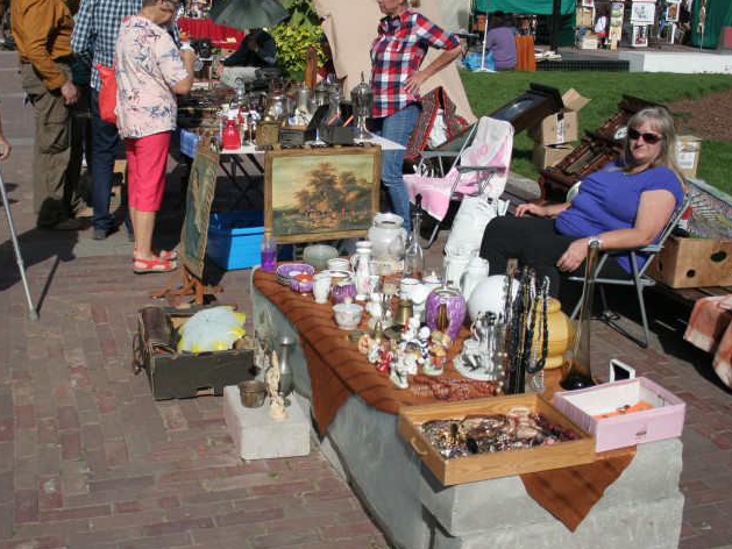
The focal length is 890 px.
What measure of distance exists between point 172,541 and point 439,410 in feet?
3.94

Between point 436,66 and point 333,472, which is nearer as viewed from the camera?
point 333,472

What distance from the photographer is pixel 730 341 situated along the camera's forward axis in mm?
4936

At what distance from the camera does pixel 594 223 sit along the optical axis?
17.2 feet

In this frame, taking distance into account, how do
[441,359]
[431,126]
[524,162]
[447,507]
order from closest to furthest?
[447,507]
[441,359]
[431,126]
[524,162]

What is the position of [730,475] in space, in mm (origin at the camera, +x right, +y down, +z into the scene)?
(1674, 924, 4144)

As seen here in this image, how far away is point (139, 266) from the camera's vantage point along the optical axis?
253 inches

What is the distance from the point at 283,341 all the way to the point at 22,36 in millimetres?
4009

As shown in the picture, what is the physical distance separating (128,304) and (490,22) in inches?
842

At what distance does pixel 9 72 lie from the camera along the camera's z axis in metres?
18.3

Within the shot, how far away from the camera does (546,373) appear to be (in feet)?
12.1

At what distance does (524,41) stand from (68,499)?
1814cm

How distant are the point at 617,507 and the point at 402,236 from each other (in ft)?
7.27

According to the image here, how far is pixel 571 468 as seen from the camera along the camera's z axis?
9.80 feet

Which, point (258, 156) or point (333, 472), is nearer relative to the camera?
point (333, 472)

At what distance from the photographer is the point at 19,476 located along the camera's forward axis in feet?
12.7

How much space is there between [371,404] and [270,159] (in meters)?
2.22

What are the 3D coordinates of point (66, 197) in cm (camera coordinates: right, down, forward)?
(-260, -67, 767)

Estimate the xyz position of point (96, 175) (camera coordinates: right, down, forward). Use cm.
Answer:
(-217, -80, 710)

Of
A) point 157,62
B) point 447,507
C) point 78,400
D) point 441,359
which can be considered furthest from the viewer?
point 157,62

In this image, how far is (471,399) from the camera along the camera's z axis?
10.7ft

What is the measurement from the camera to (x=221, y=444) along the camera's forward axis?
13.9 feet

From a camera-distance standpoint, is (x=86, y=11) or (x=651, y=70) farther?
(x=651, y=70)
